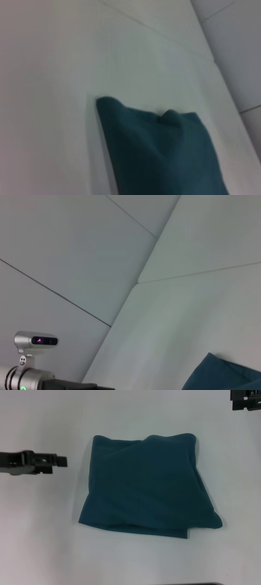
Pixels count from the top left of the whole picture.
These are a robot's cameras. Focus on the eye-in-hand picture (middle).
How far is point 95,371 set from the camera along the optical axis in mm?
888

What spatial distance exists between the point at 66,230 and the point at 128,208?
24.7cm

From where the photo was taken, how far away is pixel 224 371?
18.49 inches

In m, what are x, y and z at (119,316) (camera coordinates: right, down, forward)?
(-0.039, 0.084, 0.974)

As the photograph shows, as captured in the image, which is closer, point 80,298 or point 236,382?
point 236,382

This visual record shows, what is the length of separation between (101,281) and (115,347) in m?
0.24

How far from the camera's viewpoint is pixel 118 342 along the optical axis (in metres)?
0.87

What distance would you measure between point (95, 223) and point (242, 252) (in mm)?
526

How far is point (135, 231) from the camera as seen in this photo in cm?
102.5

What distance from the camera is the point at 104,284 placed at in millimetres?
974

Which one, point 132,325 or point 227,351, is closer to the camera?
point 227,351

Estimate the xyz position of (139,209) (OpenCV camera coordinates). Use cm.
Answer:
(3.1, -30.8, 103.0)

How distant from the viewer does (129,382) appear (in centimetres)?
69.2

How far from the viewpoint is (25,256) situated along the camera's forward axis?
2.818ft

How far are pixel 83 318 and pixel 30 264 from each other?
24.1cm

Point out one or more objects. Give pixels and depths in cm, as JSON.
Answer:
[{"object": "shirt", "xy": [227, 384], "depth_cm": 45.1}]

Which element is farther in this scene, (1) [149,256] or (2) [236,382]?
(1) [149,256]

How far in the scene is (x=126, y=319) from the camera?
915 mm
